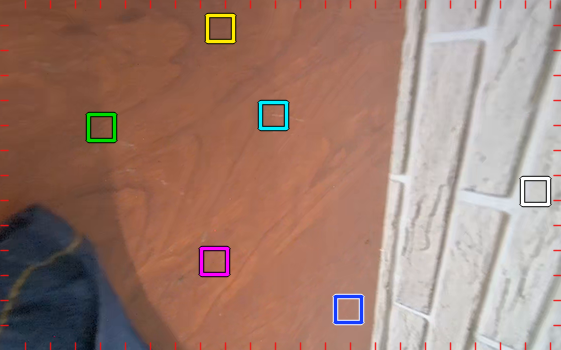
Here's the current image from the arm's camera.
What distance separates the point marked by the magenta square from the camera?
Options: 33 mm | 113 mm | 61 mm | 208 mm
208 mm
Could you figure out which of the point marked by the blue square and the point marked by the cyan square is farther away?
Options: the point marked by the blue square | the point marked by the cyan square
the point marked by the blue square
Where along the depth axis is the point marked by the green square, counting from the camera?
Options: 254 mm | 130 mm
130 mm
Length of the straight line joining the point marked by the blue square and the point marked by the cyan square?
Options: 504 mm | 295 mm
295 mm
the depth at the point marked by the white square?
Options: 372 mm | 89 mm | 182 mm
372 mm
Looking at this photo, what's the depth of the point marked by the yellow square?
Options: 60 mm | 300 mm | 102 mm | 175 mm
175 mm
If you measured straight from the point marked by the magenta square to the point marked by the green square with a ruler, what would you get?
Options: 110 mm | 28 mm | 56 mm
110 mm
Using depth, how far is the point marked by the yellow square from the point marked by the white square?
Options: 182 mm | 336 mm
336 mm
